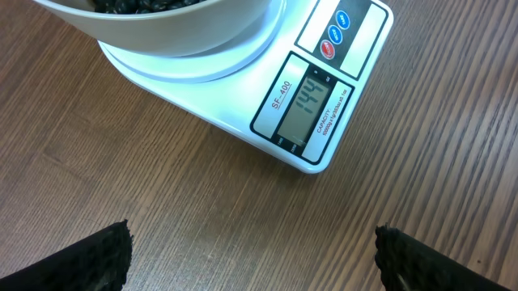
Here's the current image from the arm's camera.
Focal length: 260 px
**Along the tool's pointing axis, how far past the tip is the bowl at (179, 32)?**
5.8 cm.

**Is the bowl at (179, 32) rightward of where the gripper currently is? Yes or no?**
No.

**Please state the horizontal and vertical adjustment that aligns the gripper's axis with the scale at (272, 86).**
Right 1.0 cm, up 2.8 cm.

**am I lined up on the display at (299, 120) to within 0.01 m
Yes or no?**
No.

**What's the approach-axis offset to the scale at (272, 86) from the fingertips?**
11.6 cm.

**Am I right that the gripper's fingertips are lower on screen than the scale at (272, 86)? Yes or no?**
Yes.

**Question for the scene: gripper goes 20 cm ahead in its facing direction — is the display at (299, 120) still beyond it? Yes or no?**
No.

